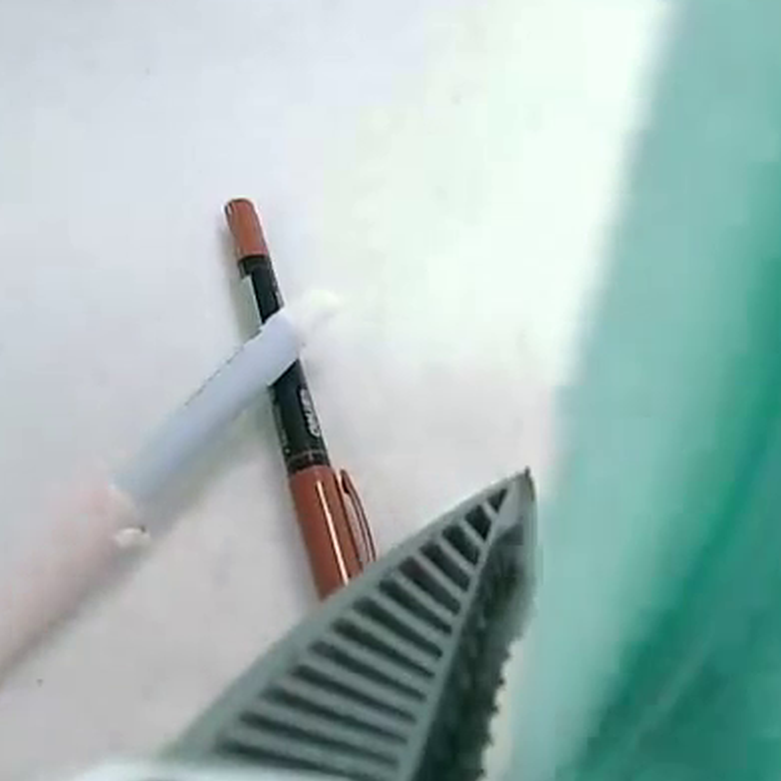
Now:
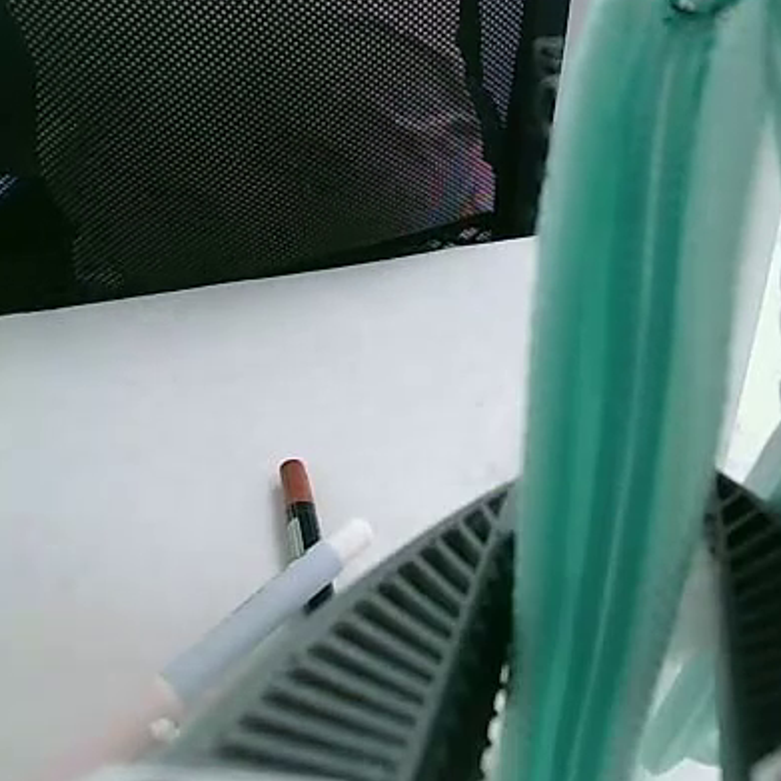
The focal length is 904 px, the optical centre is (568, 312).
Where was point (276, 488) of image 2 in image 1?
[223, 232]
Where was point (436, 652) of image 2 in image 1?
on the gripper
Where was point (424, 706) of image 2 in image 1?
on the gripper
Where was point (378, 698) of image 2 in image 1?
on the gripper
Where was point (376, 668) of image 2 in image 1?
on the gripper
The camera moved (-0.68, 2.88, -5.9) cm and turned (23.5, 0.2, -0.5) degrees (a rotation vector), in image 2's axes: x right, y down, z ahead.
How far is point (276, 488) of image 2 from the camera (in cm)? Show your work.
Match in image 1: (223, 232)
Lens distortion: small
With the camera's turn undone = (223, 232) rotated by (-23.5, -0.2, 0.5) degrees = (201, 610)
Disparity in y = 610 - 488 = 122 px
Pixels from centre = 610 - 312 = 298 px
Depth = (focal length * move down - pixels from centre * move ahead) / disparity = (904 * 2.88 - 298 * (-5.9)) / 122 = (2603.52 - (-1758.2)) / 122 = 4361.72 / 122 = 35.8 cm
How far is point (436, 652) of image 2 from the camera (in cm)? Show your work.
Match in image 1: it moves with the camera, so can't triangulate
Depth by eye: about 10.2 cm
